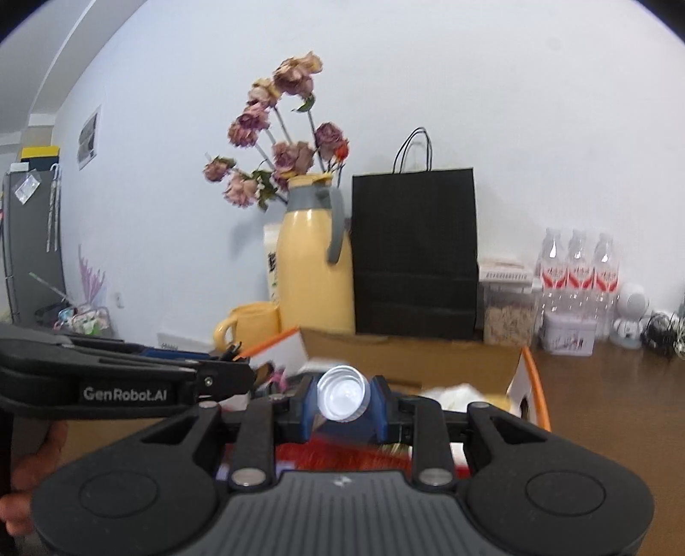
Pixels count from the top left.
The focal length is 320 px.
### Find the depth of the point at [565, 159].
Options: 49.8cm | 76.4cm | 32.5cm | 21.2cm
49.8cm

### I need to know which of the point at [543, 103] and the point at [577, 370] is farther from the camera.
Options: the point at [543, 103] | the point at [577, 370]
the point at [543, 103]

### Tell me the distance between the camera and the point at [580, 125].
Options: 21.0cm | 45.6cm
45.6cm

